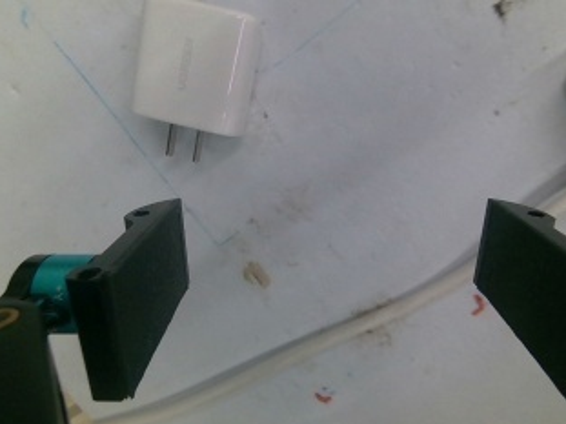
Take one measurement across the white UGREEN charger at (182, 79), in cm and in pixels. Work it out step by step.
Actual span ~ 4.6 cm
Edge pixels: (138, 74), (251, 88)
Span in pixels = sqrt((251 - 138)**2 + (88 - 74)**2) = 114 px
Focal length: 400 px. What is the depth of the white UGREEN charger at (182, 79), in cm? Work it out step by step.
Depth = focal length * actual span / span in pixels = 400 * 4.6 / 114 = 16.1 cm
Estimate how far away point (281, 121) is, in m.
0.185
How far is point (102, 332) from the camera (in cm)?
7.0
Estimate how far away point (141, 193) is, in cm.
20.0
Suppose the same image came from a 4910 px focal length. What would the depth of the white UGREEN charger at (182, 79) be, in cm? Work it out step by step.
Depth = focal length * actual span / span in pixels = 4910 * 4.6 / 114 = 198.1 cm
